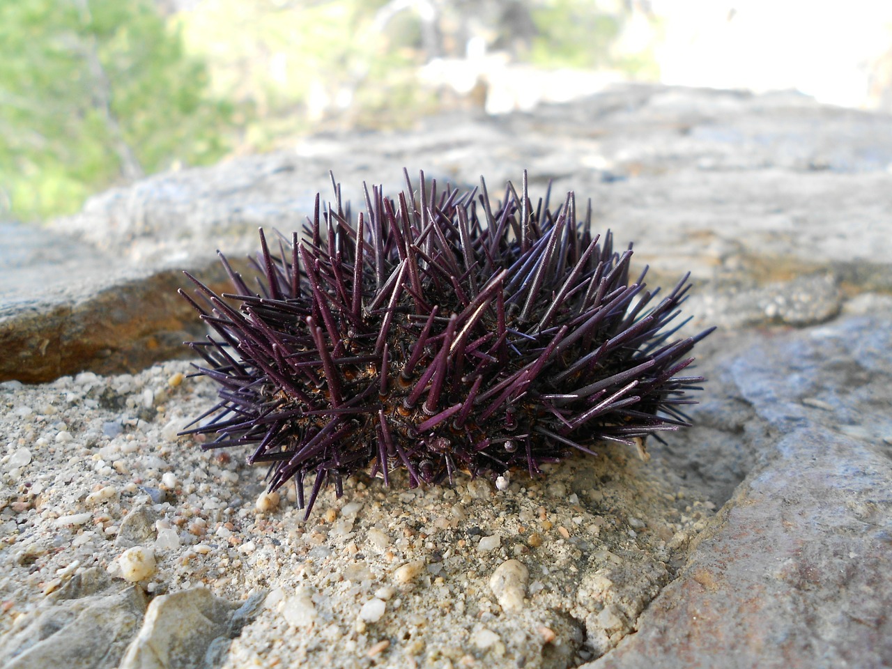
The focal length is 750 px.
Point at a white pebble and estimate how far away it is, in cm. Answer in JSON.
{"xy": [510, 585], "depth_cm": 11.0}
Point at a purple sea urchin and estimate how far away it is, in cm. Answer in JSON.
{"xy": [438, 343], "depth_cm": 11.0}
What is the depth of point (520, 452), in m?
0.12
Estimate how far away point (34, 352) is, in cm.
14.9
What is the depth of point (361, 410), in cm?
11.2
